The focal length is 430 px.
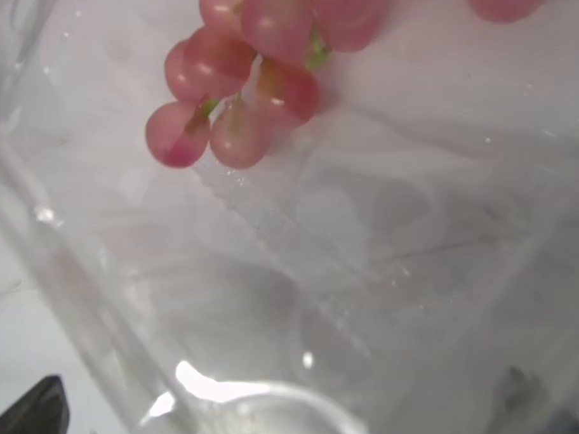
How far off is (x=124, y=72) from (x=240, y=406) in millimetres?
121

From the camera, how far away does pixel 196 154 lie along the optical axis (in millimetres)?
145

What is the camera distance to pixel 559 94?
10.7cm

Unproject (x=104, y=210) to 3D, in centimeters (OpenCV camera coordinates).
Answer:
(-7.2, -0.3, 16.3)

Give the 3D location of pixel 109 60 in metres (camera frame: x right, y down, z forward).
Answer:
(-0.073, -0.059, 0.164)

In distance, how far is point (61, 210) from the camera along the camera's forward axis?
17.2 centimetres

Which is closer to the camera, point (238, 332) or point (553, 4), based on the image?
point (553, 4)

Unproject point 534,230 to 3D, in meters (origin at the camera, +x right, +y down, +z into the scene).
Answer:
(0.061, 0.002, 0.109)

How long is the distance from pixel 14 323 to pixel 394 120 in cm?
16.9

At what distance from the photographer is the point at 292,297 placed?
0.13m

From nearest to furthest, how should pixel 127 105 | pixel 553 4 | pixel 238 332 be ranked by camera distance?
pixel 553 4, pixel 238 332, pixel 127 105

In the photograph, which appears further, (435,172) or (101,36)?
(101,36)

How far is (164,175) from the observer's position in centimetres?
15.2

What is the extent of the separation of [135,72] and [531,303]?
14.8 centimetres

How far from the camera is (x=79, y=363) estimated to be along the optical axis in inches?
6.48

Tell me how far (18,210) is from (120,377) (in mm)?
83

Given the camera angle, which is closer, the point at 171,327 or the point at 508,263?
the point at 508,263

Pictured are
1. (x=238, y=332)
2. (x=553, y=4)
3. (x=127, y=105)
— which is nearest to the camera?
(x=553, y=4)

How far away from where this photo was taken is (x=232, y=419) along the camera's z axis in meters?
0.14

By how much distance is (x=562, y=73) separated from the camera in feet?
0.35

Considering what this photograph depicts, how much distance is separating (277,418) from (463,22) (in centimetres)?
11.9

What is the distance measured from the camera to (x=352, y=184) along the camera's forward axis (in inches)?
4.98

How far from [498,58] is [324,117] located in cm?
5.0
